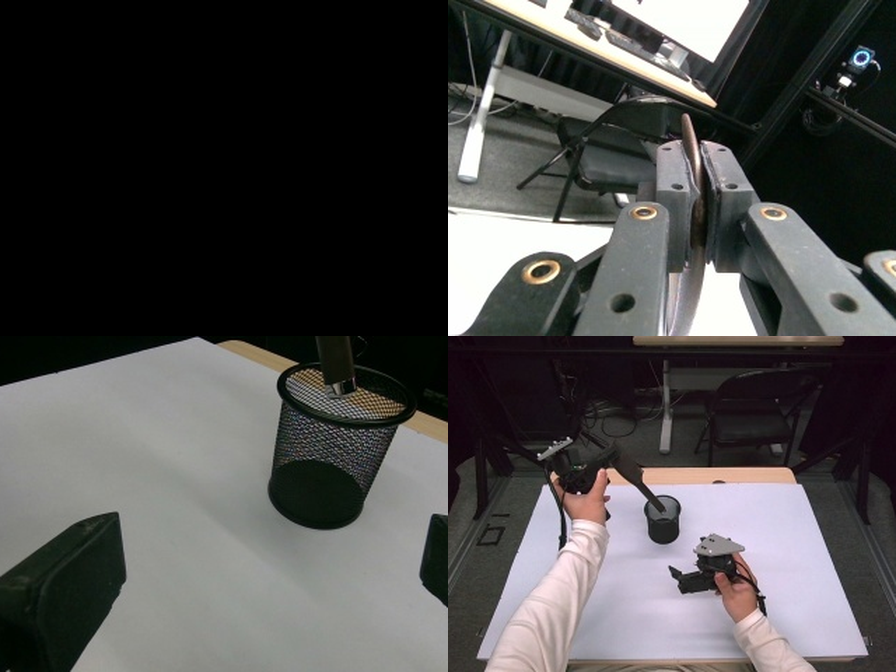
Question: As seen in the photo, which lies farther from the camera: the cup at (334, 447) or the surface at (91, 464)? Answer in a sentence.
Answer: My answer is the surface at (91, 464).

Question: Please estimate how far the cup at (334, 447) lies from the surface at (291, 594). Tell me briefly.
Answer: Approximately 99 mm.

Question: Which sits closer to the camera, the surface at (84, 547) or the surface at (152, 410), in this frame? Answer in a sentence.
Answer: The surface at (84, 547) is closer.

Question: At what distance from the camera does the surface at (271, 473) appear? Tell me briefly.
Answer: About 284 mm from the camera.

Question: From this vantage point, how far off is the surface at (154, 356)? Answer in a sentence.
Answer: It's 475 mm away.

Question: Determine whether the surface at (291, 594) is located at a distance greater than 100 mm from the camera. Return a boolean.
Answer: True

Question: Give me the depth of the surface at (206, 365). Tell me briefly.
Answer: Somewhere near 453 mm.

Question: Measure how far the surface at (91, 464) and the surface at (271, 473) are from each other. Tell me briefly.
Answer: Best guess: 168 mm.

